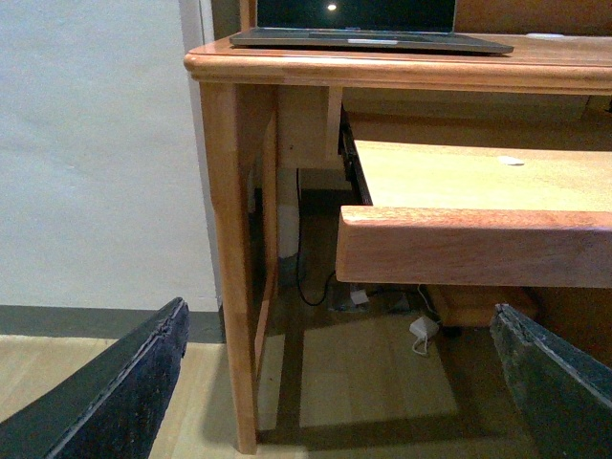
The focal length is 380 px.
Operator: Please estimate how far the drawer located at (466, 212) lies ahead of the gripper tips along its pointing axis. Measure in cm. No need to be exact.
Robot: Approx. 13 cm.
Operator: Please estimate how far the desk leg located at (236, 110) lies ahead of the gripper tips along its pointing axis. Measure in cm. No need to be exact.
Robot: Approx. 33 cm.
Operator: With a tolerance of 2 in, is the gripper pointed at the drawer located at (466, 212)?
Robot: No.
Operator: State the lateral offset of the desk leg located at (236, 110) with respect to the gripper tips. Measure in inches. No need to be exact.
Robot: 3 in to the left.
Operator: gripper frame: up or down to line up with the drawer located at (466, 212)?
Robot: Down.
